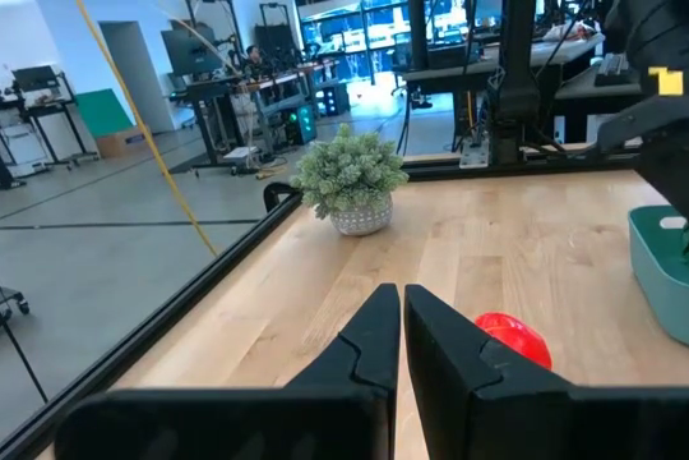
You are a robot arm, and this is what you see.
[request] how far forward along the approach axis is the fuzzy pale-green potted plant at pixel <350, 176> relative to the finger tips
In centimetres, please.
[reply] About 41.6 cm.
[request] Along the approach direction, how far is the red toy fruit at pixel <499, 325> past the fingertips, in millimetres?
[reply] About 170 mm.
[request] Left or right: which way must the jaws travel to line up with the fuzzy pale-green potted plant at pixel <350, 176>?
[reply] Left.
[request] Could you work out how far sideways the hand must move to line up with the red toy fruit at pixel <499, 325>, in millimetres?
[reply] Right 89 mm.
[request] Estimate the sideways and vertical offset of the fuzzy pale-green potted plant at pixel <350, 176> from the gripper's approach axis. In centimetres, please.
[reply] Left 3.1 cm, then down 5.5 cm.
